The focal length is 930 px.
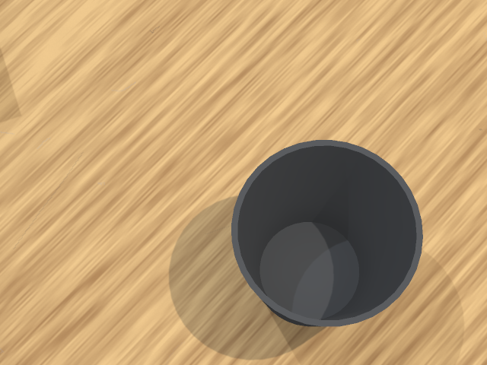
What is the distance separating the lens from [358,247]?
0.531 metres

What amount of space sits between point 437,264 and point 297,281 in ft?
0.273

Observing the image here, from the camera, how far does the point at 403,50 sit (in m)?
0.579

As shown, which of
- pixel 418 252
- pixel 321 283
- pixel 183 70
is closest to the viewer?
pixel 418 252

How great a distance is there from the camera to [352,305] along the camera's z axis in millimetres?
507

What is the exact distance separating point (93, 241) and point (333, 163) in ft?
0.524

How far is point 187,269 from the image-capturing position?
53.9cm

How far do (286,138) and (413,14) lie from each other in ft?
0.382

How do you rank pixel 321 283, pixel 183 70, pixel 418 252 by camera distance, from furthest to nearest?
1. pixel 183 70
2. pixel 321 283
3. pixel 418 252

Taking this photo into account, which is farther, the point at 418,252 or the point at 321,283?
the point at 321,283

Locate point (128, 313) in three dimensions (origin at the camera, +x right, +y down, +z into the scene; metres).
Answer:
(-0.066, 0.075, 0.531)

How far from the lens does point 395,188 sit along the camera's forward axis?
0.452 meters

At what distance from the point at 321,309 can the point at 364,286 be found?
0.031m

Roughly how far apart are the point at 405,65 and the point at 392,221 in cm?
14.2

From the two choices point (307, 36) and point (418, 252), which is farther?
point (307, 36)

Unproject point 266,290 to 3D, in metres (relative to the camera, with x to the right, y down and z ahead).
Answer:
(0.013, 0.062, 0.532)

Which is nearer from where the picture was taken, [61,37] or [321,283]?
[321,283]

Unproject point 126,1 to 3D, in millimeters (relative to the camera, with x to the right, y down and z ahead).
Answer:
(-74, -115, 586)

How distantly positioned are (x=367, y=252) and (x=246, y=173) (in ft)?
0.294

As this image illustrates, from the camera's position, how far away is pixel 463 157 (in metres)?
0.560

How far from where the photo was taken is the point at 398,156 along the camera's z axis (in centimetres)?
56.0

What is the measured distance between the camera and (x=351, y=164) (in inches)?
18.26

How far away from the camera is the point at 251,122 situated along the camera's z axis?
1.852 feet
